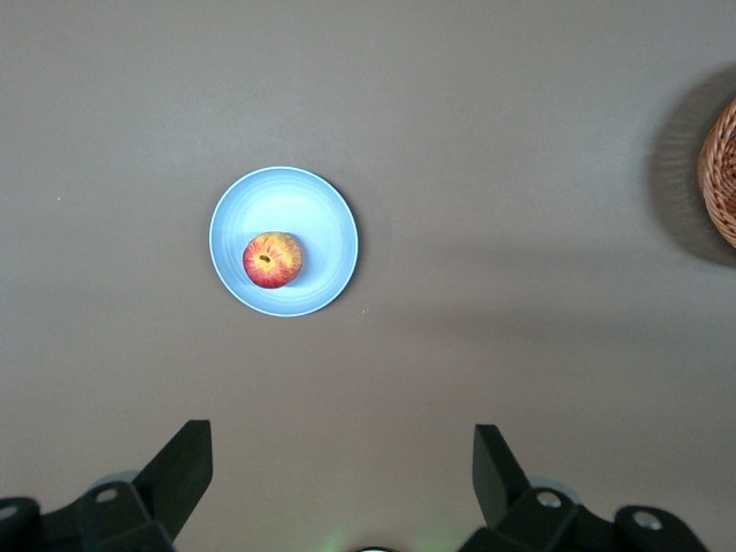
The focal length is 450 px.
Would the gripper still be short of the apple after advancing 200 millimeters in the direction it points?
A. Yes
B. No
A
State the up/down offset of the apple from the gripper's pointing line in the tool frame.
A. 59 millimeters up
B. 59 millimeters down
A
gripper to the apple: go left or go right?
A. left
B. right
A
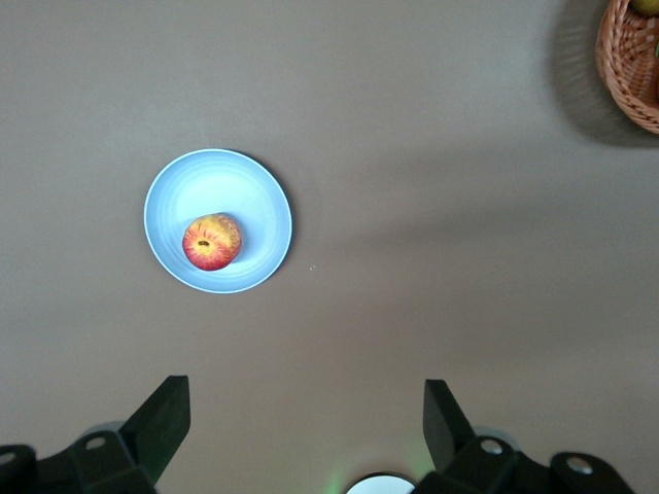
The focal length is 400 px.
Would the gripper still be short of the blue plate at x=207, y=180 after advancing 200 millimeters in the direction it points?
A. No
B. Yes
B
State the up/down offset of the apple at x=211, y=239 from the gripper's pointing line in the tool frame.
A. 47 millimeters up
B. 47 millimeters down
A
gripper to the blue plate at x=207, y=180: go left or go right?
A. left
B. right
A
